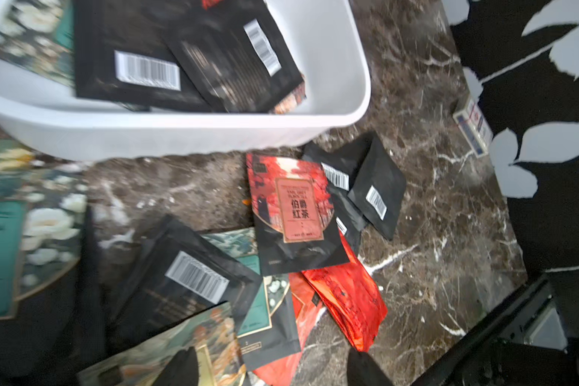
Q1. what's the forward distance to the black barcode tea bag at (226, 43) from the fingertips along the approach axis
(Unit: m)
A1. The black barcode tea bag at (226, 43) lies ahead of the gripper tips, along the gripper axis, by 0.161 meters.

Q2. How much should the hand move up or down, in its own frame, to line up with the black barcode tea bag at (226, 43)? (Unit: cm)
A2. The up/down offset of the black barcode tea bag at (226, 43) from the tool axis, in the gripper's own frame, is 11.3 centimeters up.

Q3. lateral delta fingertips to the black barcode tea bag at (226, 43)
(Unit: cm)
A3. The TCP must translate sideways to align with the black barcode tea bag at (226, 43), by 3.9 centimeters to the left.

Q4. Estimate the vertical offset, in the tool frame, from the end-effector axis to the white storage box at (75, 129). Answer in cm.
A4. The gripper's vertical error to the white storage box at (75, 129), expressed in its own frame, is 7.3 centimeters up.

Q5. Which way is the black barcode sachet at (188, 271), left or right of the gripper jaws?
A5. To bring the tool in line with the black barcode sachet at (188, 271), nudge it left.

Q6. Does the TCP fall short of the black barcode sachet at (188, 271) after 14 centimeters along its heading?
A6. no

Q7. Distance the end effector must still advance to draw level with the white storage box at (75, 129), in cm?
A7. Along the tool axis, the white storage box at (75, 129) sits beyond the tool tip by 3.7 centimeters.

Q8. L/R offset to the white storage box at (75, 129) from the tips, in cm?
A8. The lateral offset of the white storage box at (75, 129) from the gripper fingertips is 7.7 centimeters to the left.

